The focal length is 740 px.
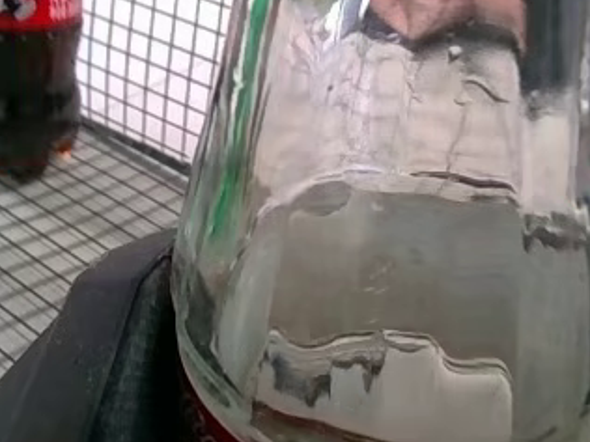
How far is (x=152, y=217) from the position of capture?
11.90 inches

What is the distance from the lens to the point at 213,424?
2.69 inches

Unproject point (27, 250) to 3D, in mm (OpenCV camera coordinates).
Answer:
(-96, 10, 266)

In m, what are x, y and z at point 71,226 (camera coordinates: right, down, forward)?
(-0.085, 0.002, 0.285)

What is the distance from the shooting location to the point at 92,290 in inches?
2.95

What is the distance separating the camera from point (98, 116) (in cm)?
36.7

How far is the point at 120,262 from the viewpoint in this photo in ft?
0.255

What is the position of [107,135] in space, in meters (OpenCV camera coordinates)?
(-0.090, -0.042, 0.356)

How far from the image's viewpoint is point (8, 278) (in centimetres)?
25.1

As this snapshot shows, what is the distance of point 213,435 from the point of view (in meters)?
0.069

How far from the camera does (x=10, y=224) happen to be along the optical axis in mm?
278

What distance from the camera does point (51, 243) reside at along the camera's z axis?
272 mm

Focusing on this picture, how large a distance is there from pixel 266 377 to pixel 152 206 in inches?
9.89

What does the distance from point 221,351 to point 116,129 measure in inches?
12.06
